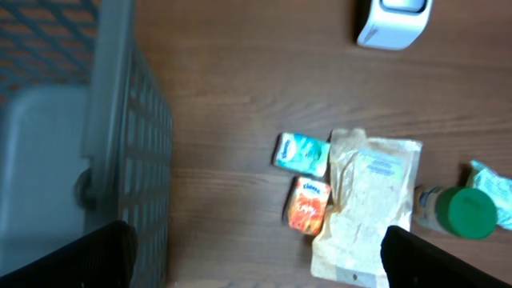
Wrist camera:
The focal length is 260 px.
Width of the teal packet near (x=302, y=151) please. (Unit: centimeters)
around 5.2cm
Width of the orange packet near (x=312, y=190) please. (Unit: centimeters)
around 5.4cm
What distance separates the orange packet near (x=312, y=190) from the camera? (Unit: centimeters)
around 38.1cm
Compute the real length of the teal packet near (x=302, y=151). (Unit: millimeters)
around 74mm
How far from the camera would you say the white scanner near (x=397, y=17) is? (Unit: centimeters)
around 37.9cm
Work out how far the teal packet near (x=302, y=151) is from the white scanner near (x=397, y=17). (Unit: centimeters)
around 24.2cm
